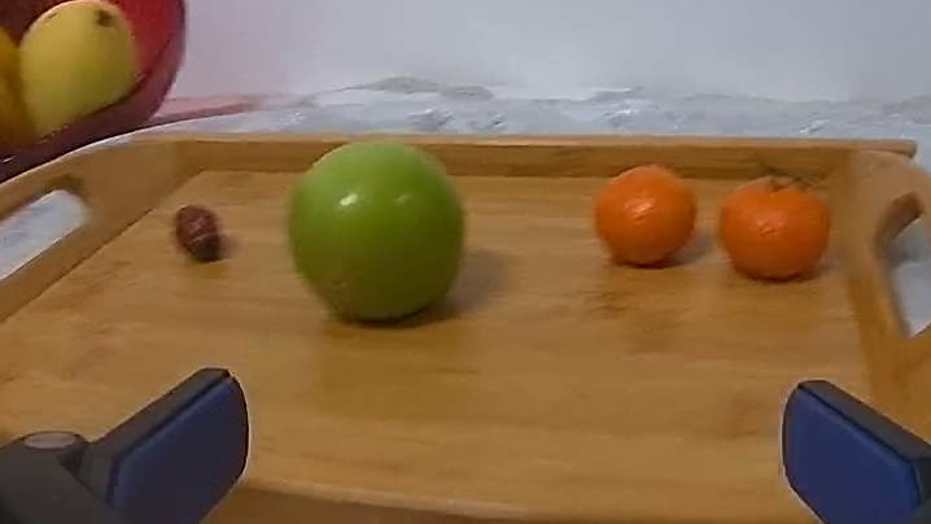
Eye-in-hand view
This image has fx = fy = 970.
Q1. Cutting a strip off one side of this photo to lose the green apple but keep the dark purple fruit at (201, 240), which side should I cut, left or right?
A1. right

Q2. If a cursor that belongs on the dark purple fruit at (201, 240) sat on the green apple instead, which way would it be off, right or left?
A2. right

